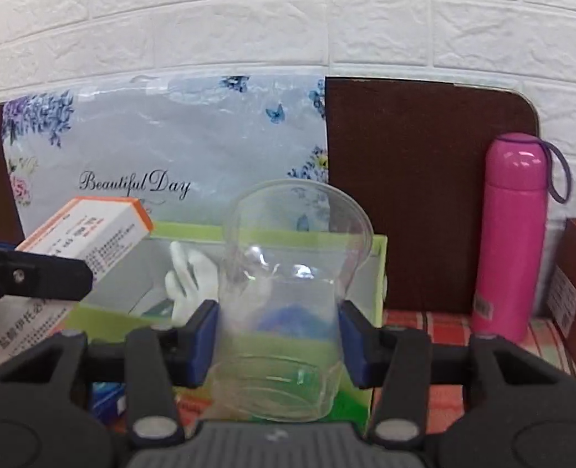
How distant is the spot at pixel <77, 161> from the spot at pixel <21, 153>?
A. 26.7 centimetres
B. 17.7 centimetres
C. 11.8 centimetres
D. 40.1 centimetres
C.
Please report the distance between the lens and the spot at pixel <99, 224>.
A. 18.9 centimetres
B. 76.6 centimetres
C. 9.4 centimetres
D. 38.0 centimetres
A.
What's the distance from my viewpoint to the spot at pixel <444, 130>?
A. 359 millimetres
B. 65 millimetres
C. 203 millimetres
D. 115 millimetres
A.
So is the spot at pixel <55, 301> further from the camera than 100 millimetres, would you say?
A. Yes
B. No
A.
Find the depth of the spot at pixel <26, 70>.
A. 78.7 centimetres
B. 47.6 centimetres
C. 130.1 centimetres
B.
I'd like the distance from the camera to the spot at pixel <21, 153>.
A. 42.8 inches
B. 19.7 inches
B.
